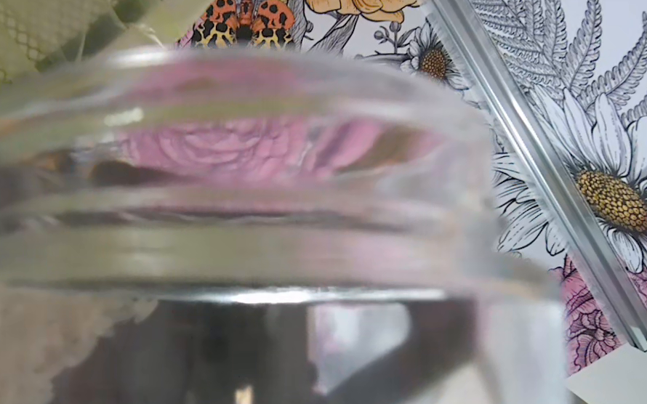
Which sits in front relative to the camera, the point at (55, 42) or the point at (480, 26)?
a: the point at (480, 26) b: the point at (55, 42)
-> b
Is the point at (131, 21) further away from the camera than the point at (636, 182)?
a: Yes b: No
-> b
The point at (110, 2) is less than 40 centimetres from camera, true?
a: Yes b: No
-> a
